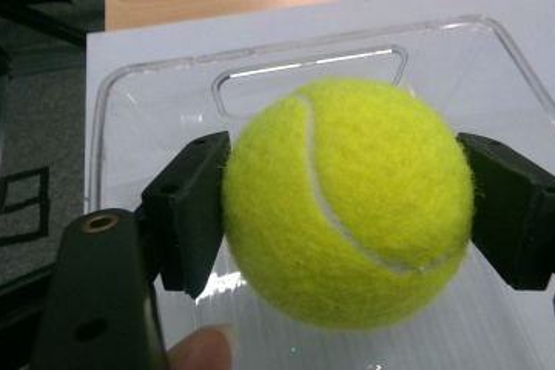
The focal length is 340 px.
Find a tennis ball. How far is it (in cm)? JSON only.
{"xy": [349, 181], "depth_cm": 7.5}
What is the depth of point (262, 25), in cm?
24.0
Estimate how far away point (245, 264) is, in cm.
8.9
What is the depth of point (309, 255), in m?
0.077
